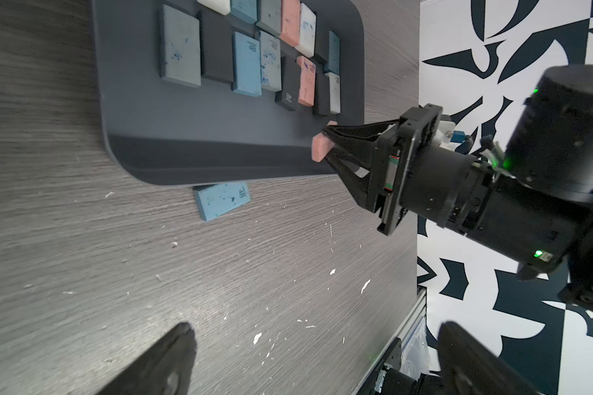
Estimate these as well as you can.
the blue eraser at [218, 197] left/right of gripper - Left.
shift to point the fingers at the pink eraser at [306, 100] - Left 0.6 cm; up 4.8 cm.
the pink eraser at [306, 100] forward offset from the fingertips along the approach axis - 23.7 cm.
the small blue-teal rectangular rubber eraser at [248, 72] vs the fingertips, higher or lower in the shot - Higher.
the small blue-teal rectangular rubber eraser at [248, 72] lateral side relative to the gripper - Left.
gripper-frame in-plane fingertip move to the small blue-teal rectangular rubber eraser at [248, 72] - Left 5.5 cm; up 7.8 cm.
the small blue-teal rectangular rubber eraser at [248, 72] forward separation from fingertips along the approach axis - 18.2 cm.
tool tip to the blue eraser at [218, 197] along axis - 12.3 cm.
